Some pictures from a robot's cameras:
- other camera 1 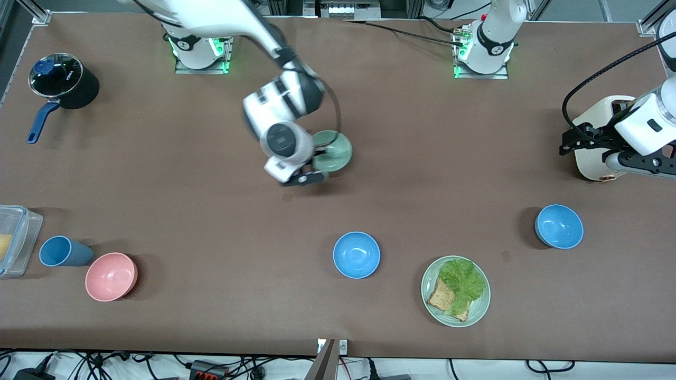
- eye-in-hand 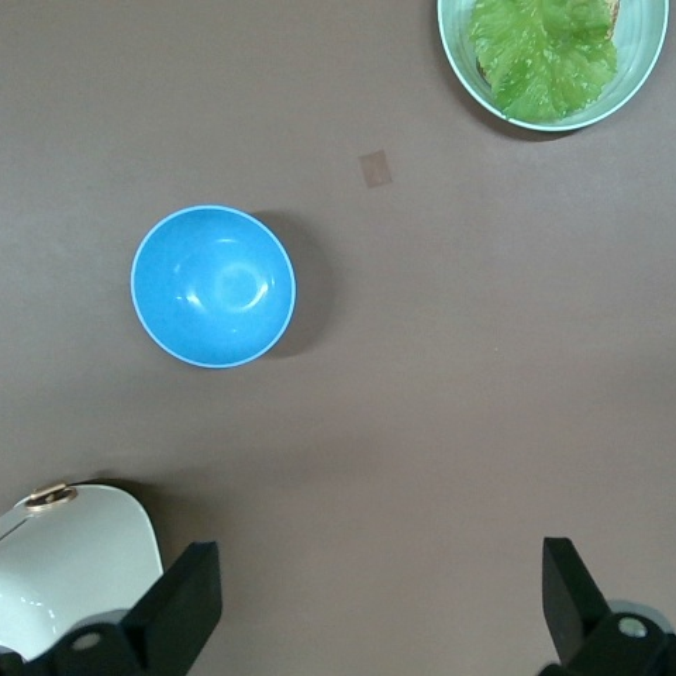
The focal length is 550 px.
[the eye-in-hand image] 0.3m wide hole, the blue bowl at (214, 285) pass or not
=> yes
